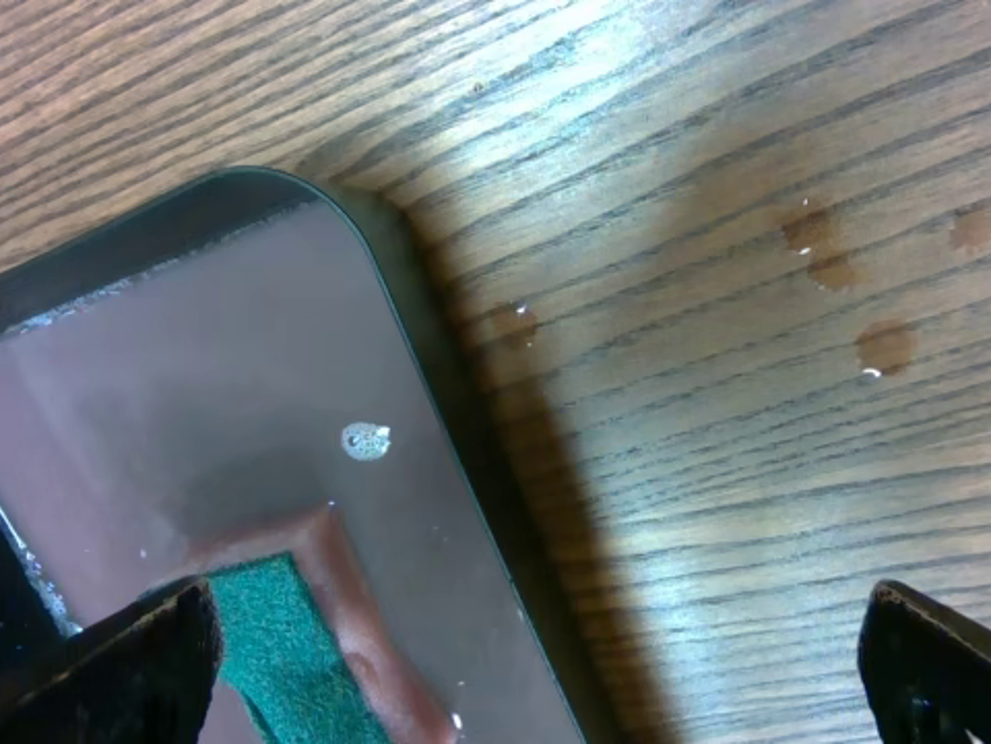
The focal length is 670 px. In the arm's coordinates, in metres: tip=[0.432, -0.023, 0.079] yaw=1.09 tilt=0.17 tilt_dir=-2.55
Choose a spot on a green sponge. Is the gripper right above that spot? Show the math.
Green sponge: pixel (283, 662)
Where the gripper would land: (586, 394)
Offset right in the picture ~ -0.089 m
Offset up in the picture ~ -0.088 m
Picture right, in the arm's axes = (cos(yaw), sin(yaw)) = (cos(1.09), sin(1.09)) = (0.462, 0.887)
Picture up, in the arm's axes = (-sin(yaw), cos(yaw)) = (-0.887, 0.462)
Move = offset right * picture right + offset up * picture up = -0.089 * (0.462, 0.887) + (-0.088) * (-0.887, 0.462) = (0.037, -0.120) m
Goal = tip + move = (0.432, -0.023) + (0.037, -0.120) = (0.469, -0.143) m
Length of the move = sqrt(0.037**2 + (-0.120)**2) = 0.126 m
Lined up (within 0.02 m)? 0.126 >= 0.02, so no
